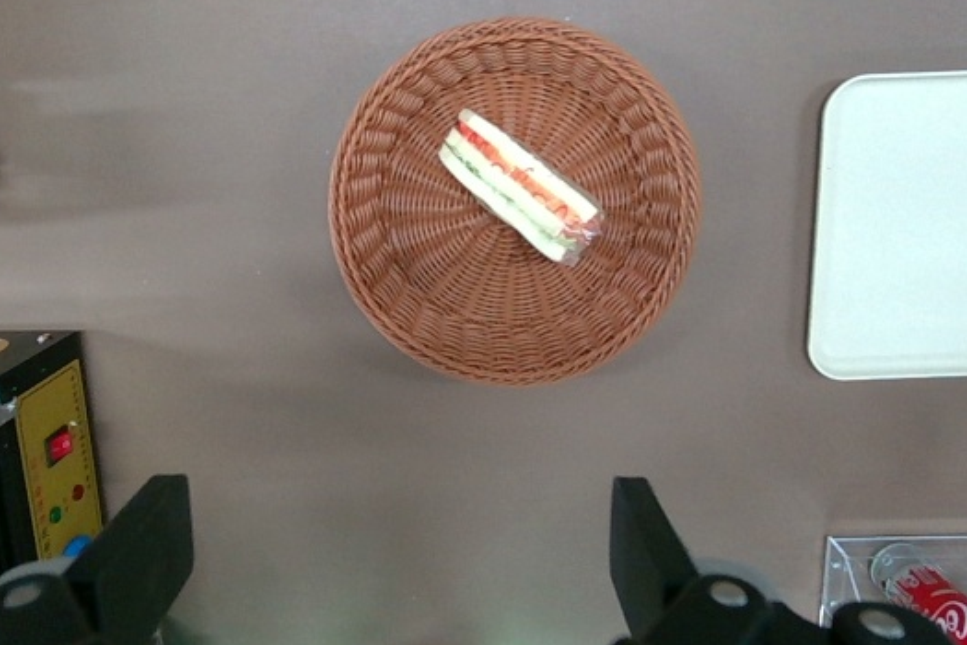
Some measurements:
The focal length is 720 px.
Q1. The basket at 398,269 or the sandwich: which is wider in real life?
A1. the basket

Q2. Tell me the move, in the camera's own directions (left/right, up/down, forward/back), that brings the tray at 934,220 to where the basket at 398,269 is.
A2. left: 46.1 centimeters, down: 4.3 centimeters and forward: 0.4 centimeters

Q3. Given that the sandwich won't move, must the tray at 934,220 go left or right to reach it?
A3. left

